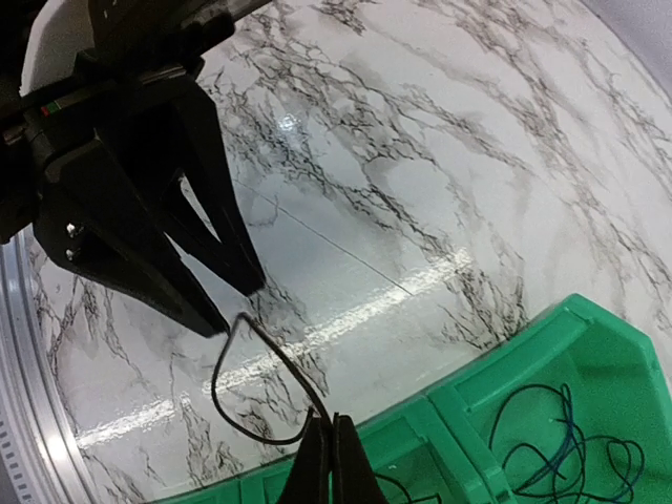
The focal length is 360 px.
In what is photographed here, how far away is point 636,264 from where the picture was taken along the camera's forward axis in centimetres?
22.5

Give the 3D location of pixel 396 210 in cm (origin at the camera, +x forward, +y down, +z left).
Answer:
(25.0, -2.7, -4.8)

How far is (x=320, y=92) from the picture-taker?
11.11 inches

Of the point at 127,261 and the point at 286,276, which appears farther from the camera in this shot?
the point at 286,276

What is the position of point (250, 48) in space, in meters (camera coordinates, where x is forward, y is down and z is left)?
(0.304, -0.191, 0.073)

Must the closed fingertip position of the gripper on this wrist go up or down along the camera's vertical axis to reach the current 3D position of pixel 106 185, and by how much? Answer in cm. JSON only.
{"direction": "up", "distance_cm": 7.0}

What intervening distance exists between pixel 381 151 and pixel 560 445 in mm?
255

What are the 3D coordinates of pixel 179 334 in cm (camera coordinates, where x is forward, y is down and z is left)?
(23.7, 6.0, 10.5)

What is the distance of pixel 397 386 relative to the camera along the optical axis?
0.718 ft

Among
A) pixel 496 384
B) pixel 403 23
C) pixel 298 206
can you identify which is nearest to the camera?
pixel 496 384

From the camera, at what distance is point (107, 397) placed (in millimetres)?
227

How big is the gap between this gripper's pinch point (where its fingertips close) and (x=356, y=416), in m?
0.14

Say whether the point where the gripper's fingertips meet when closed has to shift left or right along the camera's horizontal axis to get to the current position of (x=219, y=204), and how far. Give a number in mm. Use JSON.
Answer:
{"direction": "left", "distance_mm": 40}

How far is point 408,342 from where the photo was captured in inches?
8.90

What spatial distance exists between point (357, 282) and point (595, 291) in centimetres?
18.7

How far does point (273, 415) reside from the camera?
219mm

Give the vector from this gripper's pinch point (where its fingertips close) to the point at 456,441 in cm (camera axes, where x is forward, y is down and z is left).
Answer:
(5.9, 4.2, -6.2)

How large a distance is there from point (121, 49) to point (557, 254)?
0.28m

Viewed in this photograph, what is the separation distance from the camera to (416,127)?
0.27m

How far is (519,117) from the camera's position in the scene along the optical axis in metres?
0.27

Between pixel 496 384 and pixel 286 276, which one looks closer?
pixel 496 384

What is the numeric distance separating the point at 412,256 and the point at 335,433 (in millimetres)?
172

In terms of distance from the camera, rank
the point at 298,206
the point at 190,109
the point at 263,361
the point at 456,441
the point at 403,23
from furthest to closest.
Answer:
the point at 403,23, the point at 298,206, the point at 263,361, the point at 456,441, the point at 190,109

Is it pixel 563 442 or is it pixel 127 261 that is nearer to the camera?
pixel 127 261

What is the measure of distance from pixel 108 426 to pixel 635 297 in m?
0.43

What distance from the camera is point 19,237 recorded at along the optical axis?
0.27 meters

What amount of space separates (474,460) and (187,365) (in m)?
0.19
